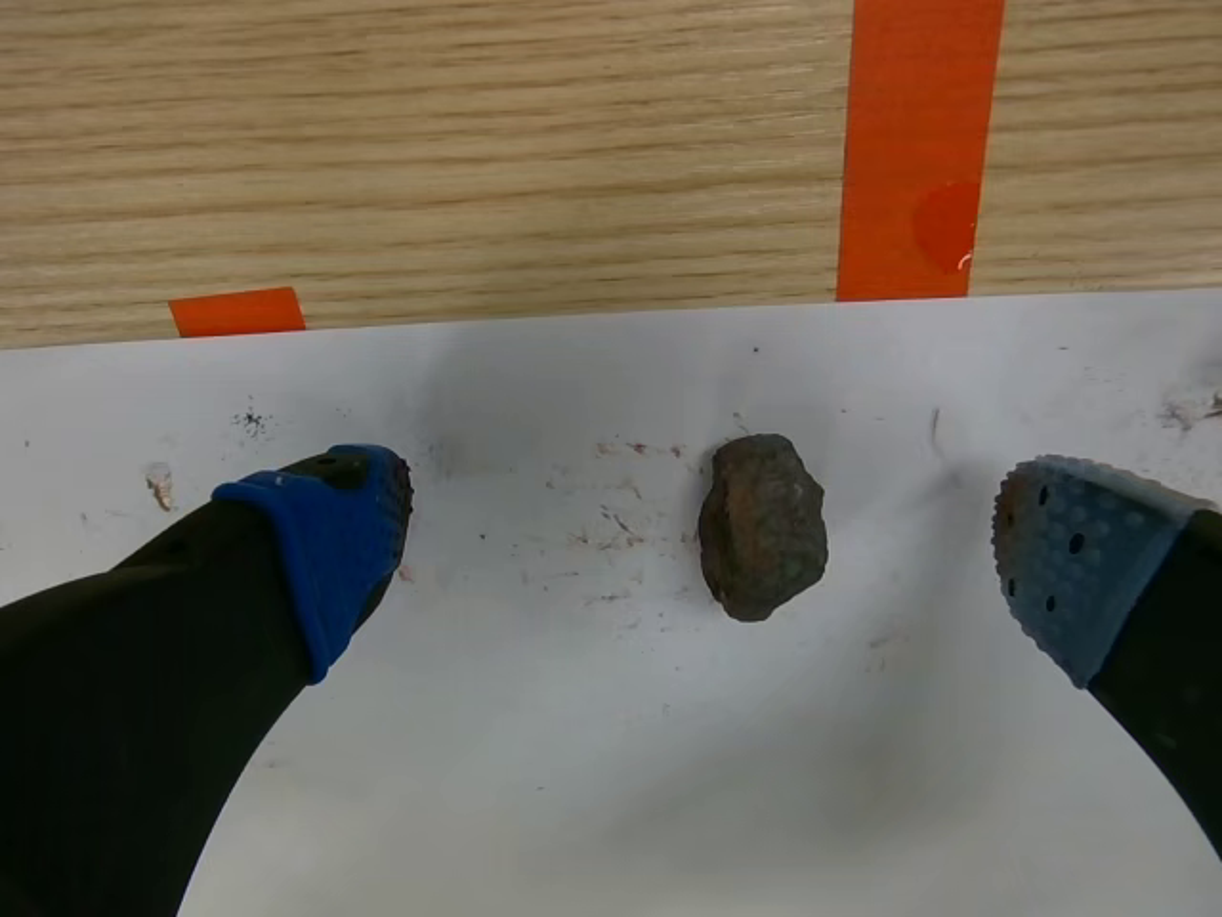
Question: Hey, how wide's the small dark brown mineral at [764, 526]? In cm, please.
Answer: 2.0 centimeters

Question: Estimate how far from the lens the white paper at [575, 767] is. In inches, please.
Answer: 6.1 inches

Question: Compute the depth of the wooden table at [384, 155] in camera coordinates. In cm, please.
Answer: 11.1 centimeters

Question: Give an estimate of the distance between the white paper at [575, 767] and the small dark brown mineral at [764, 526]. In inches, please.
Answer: 2.9 inches

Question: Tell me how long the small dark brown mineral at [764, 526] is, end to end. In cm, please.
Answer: 3.0 centimeters

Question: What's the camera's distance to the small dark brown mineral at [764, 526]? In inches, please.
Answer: 4.6 inches

